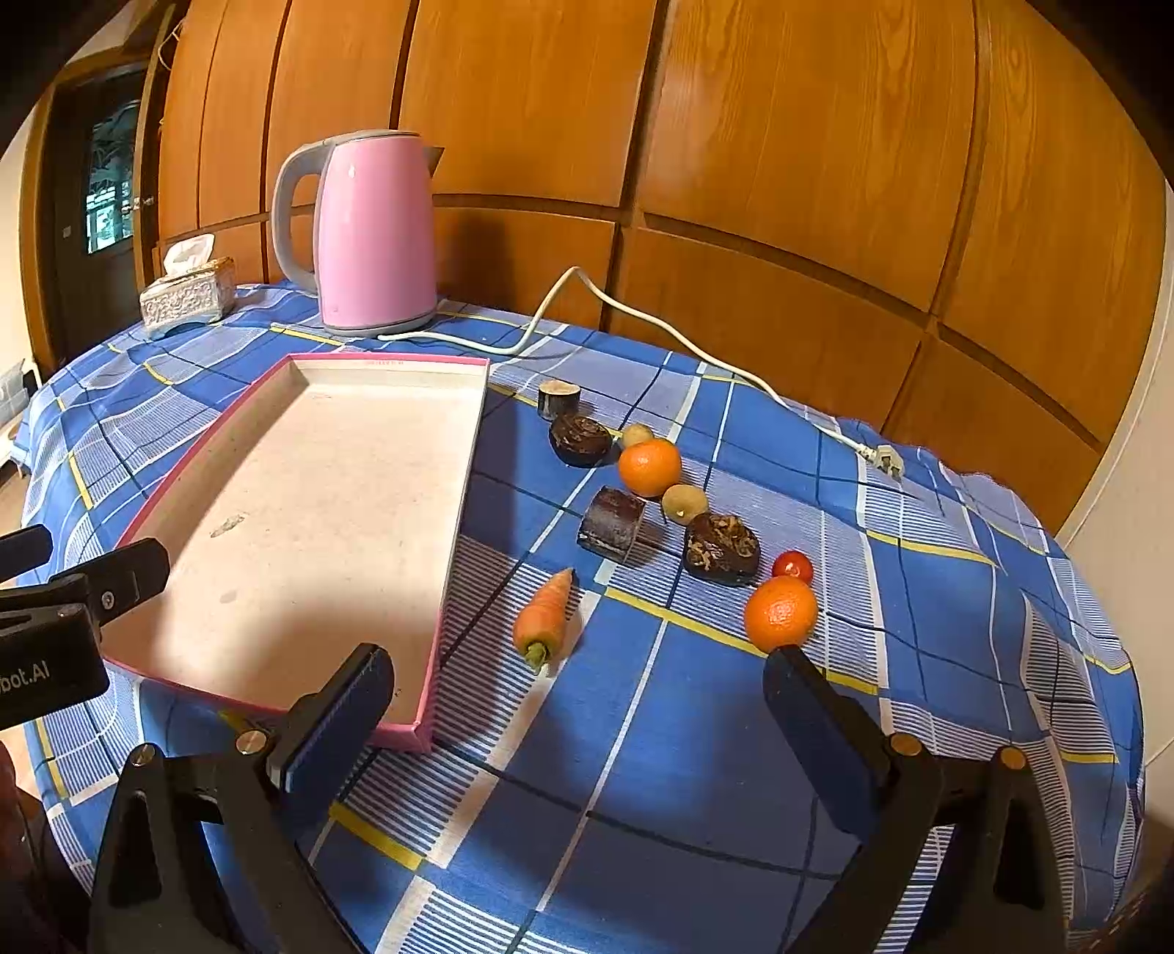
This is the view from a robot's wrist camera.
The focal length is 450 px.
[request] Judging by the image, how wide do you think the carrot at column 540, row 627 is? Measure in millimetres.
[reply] approximately 20 mm
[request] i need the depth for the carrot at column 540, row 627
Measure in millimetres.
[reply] approximately 181 mm
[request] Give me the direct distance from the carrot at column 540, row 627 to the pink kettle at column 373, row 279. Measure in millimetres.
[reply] approximately 429 mm
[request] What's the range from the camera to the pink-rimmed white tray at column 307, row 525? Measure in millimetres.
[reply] approximately 221 mm
